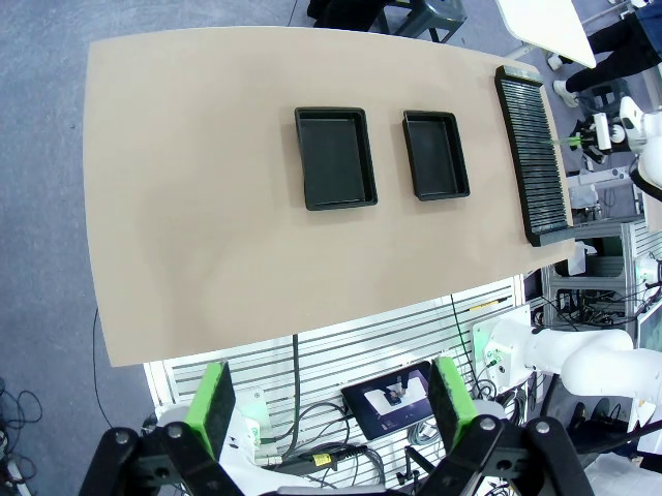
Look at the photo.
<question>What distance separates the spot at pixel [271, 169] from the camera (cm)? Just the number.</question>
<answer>64.2</answer>
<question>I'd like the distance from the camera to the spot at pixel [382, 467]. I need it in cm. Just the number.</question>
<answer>85.1</answer>
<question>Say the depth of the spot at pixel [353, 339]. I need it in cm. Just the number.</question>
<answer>83.7</answer>
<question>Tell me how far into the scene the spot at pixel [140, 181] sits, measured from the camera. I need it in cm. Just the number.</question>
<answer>55.9</answer>
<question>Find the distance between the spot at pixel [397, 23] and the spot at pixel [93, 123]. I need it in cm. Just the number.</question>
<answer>174.9</answer>
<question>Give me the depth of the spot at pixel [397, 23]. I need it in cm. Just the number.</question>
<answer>172.4</answer>
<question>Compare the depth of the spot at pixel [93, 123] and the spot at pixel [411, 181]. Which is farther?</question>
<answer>spot at pixel [411, 181]</answer>
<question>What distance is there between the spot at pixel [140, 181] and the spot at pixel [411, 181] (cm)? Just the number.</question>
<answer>51.9</answer>
